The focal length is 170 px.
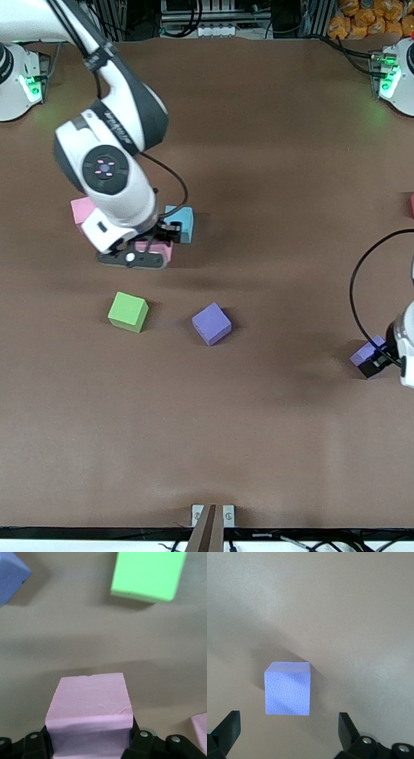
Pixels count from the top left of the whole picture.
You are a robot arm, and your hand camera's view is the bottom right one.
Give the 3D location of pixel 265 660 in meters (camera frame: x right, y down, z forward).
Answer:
(-0.073, 0.008, 0.268)

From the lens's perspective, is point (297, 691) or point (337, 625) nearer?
point (297, 691)

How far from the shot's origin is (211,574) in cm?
24.4

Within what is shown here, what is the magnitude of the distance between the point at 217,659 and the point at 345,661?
20.8 centimetres

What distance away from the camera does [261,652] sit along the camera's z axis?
266 millimetres

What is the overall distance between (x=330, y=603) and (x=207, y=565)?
19.5 cm

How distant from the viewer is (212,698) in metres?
0.275

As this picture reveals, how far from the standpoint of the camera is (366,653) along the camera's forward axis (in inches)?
10.71

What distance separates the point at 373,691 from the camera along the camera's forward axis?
0.283 metres

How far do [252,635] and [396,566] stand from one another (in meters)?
0.240

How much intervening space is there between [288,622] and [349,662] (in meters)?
0.116

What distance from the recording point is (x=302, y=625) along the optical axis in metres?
0.261

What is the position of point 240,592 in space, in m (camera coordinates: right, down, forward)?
(-0.107, -0.097, 0.250)

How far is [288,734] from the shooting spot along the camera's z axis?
11.45 inches

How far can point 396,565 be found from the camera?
25.3cm

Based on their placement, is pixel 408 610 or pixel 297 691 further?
pixel 408 610

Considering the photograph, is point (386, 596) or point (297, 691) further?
point (386, 596)
